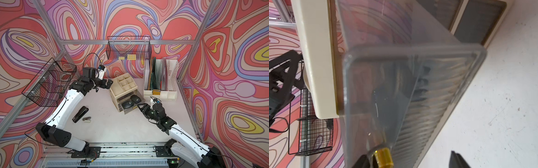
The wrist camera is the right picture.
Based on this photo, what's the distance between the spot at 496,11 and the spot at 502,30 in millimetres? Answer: 30
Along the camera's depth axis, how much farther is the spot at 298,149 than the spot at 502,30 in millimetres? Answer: 411
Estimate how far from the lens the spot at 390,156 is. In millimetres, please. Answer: 102
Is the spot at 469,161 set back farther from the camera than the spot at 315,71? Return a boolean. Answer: True
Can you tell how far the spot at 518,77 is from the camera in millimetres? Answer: 208
